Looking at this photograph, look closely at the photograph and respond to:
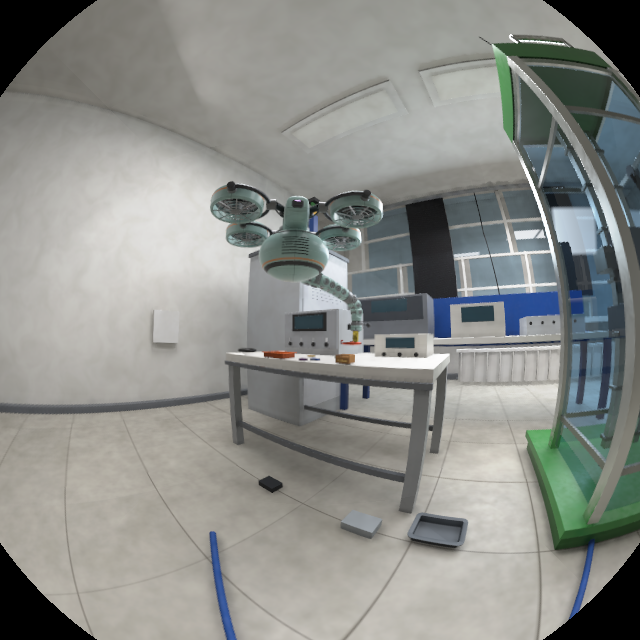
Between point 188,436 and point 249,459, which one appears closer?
point 249,459

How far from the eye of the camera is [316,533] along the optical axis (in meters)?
0.749

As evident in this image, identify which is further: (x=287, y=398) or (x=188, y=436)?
(x=287, y=398)

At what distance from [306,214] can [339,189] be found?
4.240 meters

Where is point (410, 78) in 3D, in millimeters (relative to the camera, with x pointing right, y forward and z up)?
(1117, 1632, 2981)

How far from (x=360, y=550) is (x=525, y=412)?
2.450 meters

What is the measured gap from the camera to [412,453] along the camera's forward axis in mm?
884

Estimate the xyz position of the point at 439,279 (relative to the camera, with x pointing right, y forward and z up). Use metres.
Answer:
(2.404, 4.265, 0.815)

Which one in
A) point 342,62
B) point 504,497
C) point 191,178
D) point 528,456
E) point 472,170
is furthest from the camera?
point 472,170

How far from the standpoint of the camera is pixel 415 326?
240.5 cm

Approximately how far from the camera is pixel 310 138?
9.540 feet

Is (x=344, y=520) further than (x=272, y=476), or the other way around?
(x=272, y=476)

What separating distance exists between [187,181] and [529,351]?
20.471 feet

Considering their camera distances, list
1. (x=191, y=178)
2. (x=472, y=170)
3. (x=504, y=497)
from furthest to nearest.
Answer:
(x=472, y=170) > (x=191, y=178) > (x=504, y=497)

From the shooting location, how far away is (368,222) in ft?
3.359

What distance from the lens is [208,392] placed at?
2.995m

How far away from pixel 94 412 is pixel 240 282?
2.822m

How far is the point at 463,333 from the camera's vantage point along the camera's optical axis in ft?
6.924

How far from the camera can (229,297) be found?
11.120 feet

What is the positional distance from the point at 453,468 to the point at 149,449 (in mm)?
2209

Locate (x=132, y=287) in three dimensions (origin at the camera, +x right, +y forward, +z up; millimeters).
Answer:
(-2262, 2187, 392)

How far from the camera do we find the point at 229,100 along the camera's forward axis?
2.010 metres

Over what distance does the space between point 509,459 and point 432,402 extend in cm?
175.3
